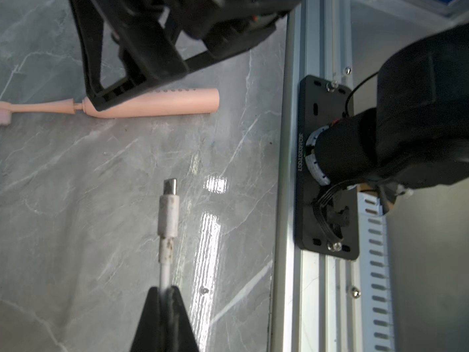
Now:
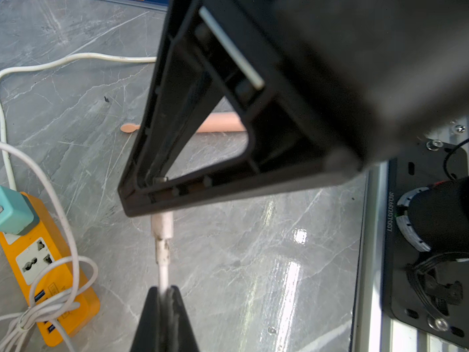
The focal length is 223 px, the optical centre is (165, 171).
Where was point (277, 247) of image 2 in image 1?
[204, 203]
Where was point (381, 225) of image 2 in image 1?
[293, 166]
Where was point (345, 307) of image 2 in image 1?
[267, 249]
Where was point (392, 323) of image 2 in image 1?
[302, 253]
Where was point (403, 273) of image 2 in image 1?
[310, 208]
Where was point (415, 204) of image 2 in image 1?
[320, 142]
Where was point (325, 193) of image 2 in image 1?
[247, 140]
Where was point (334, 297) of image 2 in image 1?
[257, 242]
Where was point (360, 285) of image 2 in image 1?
[278, 226]
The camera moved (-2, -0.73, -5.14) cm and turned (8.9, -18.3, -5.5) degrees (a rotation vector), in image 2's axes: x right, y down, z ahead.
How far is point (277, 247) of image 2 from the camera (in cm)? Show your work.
Same point in image 1: (204, 203)
Lens distortion: small
Without the rotation = (204, 203) rotated by (-8.9, 18.3, 5.5) degrees = (282, 254)
Disparity in y = 254 - 247 = 7 px, too small to triangulate
Estimated depth ≈ 24.9 cm
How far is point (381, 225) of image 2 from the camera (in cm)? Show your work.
Same point in image 1: (293, 166)
Lens distortion: small
Without the rotation = (293, 166) rotated by (-8.9, 18.3, 5.5) degrees = (415, 225)
Disparity in x = 415 - 381 = 34 px
Pixels from centre = 415 - 165 = 250 px
Depth = (focal length × move right - pixels from centre × move ahead) / disparity = (223 × (-2) - 250 × (-5.14)) / 34 = (-446 - (-1285)) / 34 = 839 / 34 = 24.7 cm
